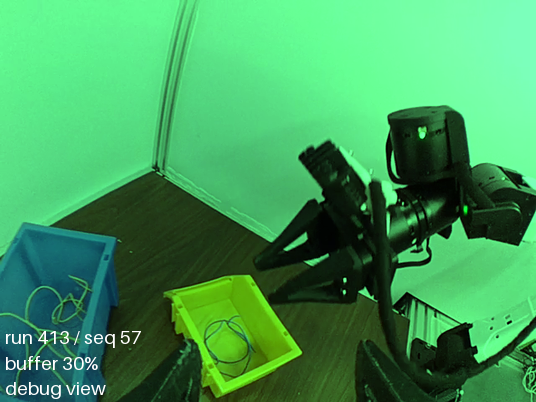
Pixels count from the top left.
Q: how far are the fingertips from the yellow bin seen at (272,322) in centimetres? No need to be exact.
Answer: ~28 centimetres
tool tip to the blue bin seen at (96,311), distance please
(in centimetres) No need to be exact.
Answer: ~26 centimetres
